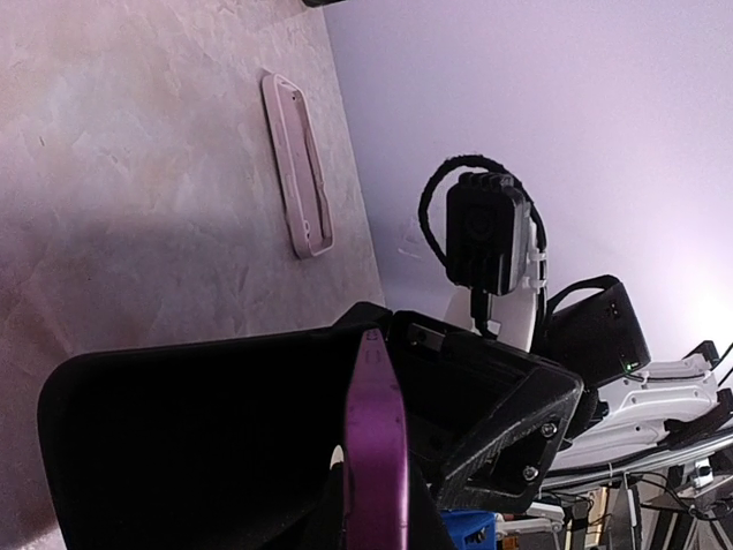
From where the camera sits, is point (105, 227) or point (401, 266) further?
point (401, 266)

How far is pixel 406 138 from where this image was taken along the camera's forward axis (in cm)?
60.8

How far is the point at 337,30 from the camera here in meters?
0.59

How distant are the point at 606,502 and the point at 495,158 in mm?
695

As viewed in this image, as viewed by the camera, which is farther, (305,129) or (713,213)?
(713,213)

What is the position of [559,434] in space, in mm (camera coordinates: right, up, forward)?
(81, -67, 150)

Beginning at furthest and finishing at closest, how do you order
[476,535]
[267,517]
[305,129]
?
1. [476,535]
2. [305,129]
3. [267,517]

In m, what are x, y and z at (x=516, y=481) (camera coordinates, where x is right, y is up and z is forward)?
(0.065, -0.089, 0.153)

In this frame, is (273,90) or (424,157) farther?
(424,157)

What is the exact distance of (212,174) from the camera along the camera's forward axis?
0.21 meters

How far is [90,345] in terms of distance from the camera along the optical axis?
118 mm

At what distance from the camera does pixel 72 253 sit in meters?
0.12

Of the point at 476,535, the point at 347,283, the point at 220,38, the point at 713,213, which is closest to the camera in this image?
the point at 220,38

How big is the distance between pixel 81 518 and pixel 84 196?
0.11 meters

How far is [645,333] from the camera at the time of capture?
58.7 cm

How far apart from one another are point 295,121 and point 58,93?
25.0cm

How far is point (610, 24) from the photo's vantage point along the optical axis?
495 millimetres

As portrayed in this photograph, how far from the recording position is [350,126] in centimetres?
61.8

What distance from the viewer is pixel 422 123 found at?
0.60 meters

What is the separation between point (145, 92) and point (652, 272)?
0.71 m

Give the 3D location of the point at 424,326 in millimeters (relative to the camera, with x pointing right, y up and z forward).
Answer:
(31, -28, 214)

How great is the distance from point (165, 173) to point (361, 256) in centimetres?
34.1

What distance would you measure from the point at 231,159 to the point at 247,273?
0.07 metres
